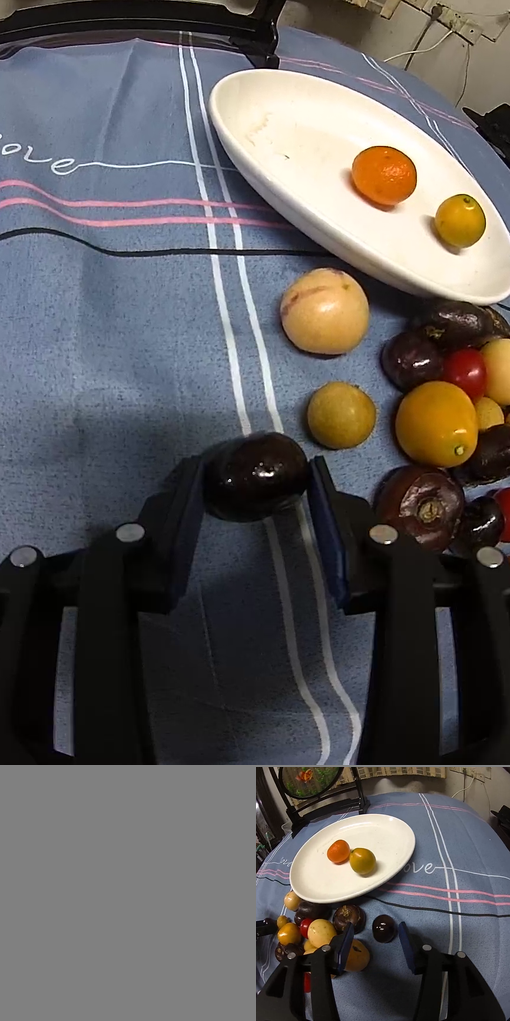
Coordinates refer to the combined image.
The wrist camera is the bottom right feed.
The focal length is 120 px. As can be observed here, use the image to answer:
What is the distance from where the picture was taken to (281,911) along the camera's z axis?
0.188m

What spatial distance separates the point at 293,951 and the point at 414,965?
0.466 ft

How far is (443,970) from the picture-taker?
2.50 inches

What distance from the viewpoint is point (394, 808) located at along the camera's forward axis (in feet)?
1.030

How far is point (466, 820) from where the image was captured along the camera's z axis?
0.234 metres

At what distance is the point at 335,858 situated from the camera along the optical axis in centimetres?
19.4

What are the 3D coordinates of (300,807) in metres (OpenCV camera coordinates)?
(-0.920, -0.994, 0.845)

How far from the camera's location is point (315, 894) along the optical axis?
0.173 m

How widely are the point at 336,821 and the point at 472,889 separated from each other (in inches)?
17.75

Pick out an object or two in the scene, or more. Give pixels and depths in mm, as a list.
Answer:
- orange mandarin (338,851): 189 mm
- yellow-green citrus (362,861): 159 mm
- white oval plate (331,882): 192 mm

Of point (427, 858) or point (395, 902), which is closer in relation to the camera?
point (395, 902)

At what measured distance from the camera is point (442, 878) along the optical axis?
16.4 centimetres

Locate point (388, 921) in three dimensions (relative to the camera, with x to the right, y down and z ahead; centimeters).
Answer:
(0.6, 3.0, 12.6)

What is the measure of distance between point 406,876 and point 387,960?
12.0cm

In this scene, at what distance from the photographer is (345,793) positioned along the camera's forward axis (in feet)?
2.523

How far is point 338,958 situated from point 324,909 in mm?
104

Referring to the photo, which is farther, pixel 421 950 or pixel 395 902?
pixel 395 902

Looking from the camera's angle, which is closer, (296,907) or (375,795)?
(296,907)
